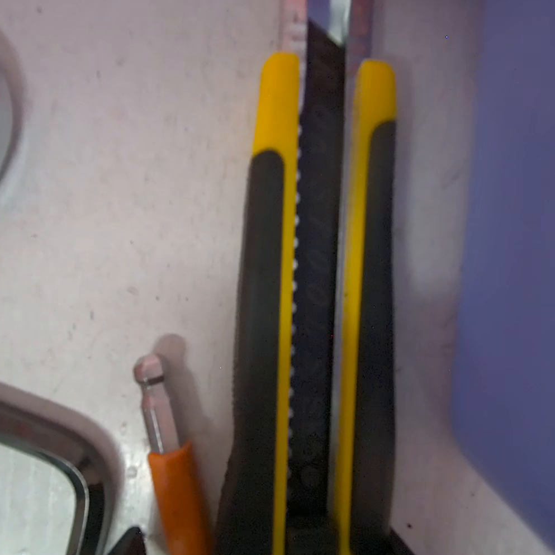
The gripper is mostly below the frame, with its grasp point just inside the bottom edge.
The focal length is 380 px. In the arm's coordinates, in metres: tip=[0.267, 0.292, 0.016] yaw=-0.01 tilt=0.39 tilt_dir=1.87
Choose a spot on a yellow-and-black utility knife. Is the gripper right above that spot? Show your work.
Yellow-and-black utility knife: at (300, 537)
Where the gripper would land: (247, 548)
Error right in the image ≈ 0.013 m
Error up in the image ≈ 0.015 m
Image right, in the arm's axes = (cos(yaw), sin(yaw)) = (cos(-0.01), sin(-0.01)) = (1.000, -0.010)
Image up, in the arm's axes = (-sin(yaw), cos(yaw)) = (0.010, 1.000)
Move = error right × image right + error up × image up = 0.013 × (1.000, -0.010) + 0.015 × (0.010, 1.000) = (0.013, 0.015) m
New position = tip + move = (0.267, 0.292) + (0.013, 0.015) = (0.280, 0.307) m
Length of the move = √(0.013² + 0.015²) = 0.01985 m
Lined up (within 0.02 m)? 0.01985 < 0.02, so yes
